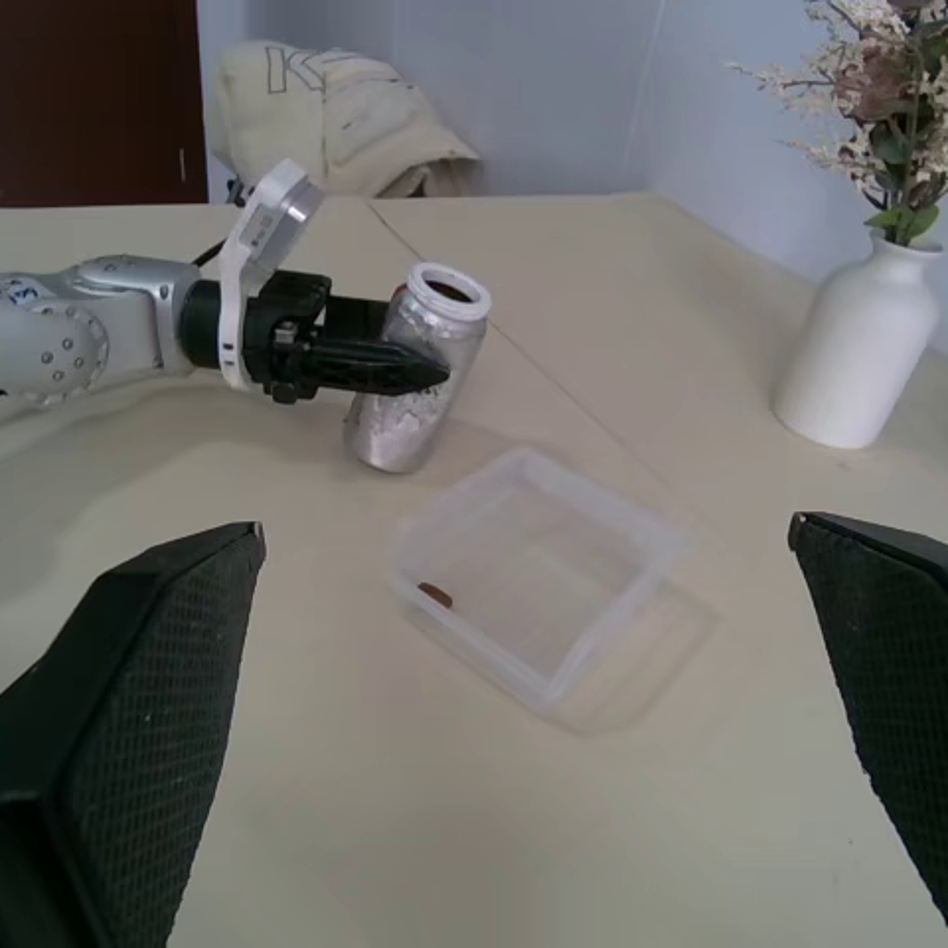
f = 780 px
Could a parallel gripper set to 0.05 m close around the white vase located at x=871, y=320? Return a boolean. False
